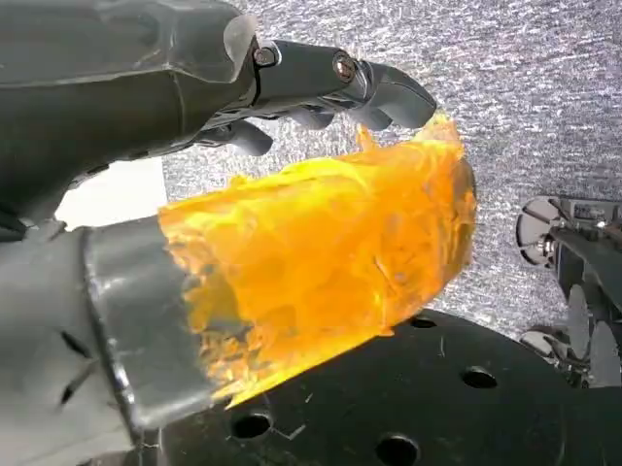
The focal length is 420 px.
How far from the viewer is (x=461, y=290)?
62.7 cm

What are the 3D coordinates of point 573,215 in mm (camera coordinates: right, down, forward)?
(309, -21, 477)

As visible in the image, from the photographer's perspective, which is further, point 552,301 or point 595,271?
point 552,301

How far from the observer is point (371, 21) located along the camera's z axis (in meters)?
0.636

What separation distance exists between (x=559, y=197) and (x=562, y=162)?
4.2 centimetres

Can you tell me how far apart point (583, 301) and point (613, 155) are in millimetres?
262

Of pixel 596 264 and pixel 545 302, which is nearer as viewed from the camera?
pixel 596 264

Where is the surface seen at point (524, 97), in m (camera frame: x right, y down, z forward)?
(0.263, -0.167, 0.502)

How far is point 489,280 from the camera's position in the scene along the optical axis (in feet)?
1.938

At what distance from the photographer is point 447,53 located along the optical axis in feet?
1.837

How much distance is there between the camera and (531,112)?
50.1 cm

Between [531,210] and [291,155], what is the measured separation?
443 millimetres

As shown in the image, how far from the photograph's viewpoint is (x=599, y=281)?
0.931 feet

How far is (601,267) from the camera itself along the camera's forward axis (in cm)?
30.2

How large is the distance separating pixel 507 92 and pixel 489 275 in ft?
0.818

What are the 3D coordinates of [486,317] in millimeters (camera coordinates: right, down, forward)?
(261, 126, 607)

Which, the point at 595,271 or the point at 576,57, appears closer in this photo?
the point at 595,271

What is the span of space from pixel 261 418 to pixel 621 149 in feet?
1.686

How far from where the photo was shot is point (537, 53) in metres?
0.482

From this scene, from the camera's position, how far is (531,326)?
56.4cm

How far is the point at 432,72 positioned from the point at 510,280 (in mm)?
311

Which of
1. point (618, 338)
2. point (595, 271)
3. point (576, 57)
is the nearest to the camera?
point (618, 338)

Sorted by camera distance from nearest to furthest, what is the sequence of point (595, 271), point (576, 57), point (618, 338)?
point (618, 338)
point (595, 271)
point (576, 57)
